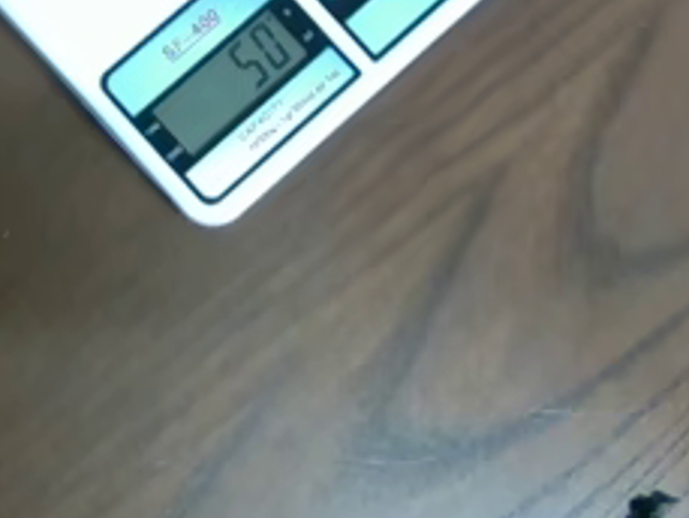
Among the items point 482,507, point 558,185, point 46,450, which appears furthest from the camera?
point 558,185

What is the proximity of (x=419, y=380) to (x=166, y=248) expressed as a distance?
3.63 inches

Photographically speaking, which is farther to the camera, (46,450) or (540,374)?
(540,374)

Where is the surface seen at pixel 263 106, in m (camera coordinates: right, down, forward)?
(-0.027, -0.049, 0.316)

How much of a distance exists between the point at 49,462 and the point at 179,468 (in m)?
0.041

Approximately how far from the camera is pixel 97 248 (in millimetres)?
315

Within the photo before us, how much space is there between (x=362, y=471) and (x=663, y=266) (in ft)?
0.397

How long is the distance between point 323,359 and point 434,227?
5.8 cm

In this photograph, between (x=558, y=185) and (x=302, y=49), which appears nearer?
(x=302, y=49)

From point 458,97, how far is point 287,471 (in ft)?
0.453

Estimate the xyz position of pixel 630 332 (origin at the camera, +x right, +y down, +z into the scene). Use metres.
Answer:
(0.090, 0.024, 0.342)

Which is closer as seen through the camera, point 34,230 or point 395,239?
point 34,230

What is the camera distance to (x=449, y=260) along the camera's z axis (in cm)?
33.6

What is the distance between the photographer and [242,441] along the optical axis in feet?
1.029

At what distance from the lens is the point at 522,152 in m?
0.347

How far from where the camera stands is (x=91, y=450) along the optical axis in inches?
11.98

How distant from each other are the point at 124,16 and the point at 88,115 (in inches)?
1.45

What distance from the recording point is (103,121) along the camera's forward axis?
305 millimetres

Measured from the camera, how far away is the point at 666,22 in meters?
0.364

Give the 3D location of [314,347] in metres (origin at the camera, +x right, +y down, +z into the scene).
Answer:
(-0.011, 0.029, 0.323)

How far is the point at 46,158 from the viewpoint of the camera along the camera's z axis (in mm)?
317

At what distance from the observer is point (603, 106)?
13.96 inches

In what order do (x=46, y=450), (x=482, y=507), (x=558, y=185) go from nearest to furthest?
(x=46, y=450) → (x=482, y=507) → (x=558, y=185)
